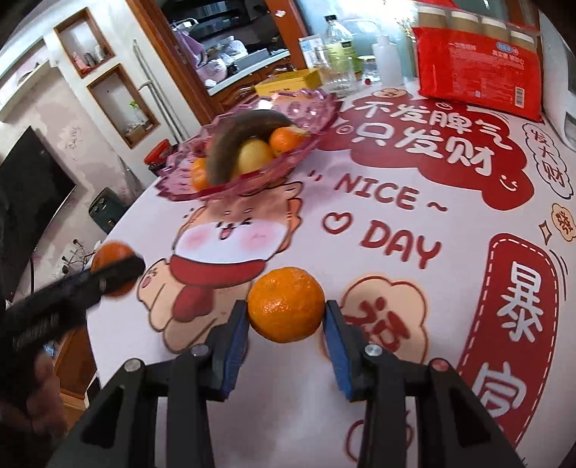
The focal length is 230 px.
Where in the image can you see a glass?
(337,76)

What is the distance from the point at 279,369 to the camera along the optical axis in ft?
0.501

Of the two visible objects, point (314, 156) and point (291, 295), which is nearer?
point (291, 295)

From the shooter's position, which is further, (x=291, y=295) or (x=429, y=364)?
(x=291, y=295)

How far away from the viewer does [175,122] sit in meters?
1.296

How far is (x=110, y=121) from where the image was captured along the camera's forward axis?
1.064 m

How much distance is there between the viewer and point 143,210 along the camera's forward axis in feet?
1.377

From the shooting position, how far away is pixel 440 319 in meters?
0.134

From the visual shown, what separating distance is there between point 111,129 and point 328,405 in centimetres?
175.7

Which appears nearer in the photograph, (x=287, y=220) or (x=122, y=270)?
(x=122, y=270)

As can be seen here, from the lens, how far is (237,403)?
14.3 cm

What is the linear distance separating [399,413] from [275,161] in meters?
0.194

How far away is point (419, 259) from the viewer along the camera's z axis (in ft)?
0.555

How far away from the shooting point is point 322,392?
0.434 feet

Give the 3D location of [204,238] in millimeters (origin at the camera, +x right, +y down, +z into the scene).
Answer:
(-104, 6, 278)

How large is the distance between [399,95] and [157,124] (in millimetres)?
1570

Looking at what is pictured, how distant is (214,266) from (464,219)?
262 millimetres

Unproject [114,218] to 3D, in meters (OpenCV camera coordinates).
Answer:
(-1.115, -0.118, 1.182)
